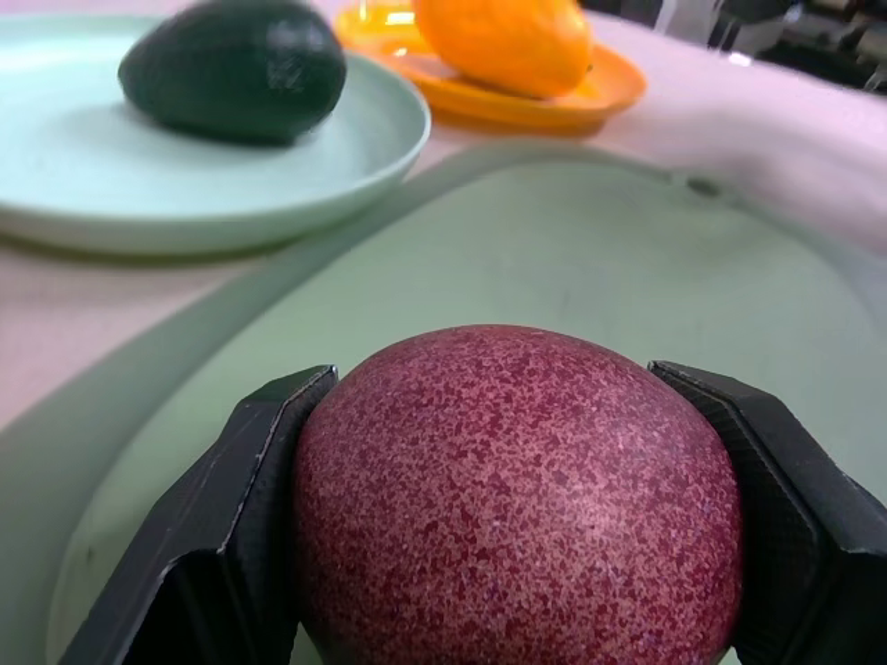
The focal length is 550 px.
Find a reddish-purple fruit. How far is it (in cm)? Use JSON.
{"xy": [516, 499], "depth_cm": 5.9}
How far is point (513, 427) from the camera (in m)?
0.06
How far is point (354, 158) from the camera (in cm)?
22.3
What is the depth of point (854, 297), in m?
0.22
